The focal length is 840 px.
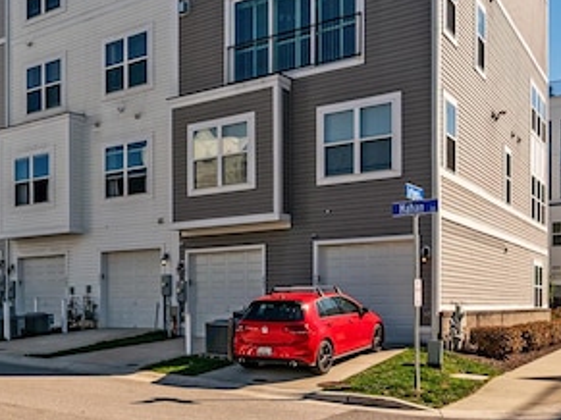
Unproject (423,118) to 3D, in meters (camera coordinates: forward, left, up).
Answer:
(19.25, -3.17, 2.08)

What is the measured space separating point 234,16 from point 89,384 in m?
11.6

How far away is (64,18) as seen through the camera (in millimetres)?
26592

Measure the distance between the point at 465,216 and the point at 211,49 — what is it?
7992 mm

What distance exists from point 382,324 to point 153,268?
7751mm

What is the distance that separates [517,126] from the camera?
2854 centimetres

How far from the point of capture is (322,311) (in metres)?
16.3

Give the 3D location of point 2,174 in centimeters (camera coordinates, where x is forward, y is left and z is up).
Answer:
(2710, 921, 116)

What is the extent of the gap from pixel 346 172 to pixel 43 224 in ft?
34.7

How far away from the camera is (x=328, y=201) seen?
20.5 metres

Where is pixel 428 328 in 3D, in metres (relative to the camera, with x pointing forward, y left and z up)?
(19.04, -3.18, -2.54)

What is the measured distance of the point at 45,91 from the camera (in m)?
27.1

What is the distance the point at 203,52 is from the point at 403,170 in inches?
274

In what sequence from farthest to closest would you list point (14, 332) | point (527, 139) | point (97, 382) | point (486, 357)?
point (527, 139), point (14, 332), point (486, 357), point (97, 382)

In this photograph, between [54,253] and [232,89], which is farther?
[54,253]

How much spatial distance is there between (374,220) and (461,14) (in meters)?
5.93

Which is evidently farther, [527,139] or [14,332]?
[527,139]

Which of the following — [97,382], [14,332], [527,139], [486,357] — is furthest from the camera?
[527,139]

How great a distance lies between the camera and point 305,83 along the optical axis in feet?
68.9

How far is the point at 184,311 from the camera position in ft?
74.7

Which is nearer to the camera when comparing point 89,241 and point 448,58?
point 448,58

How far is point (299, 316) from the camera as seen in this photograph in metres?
15.6

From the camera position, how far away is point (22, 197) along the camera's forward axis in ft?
87.1
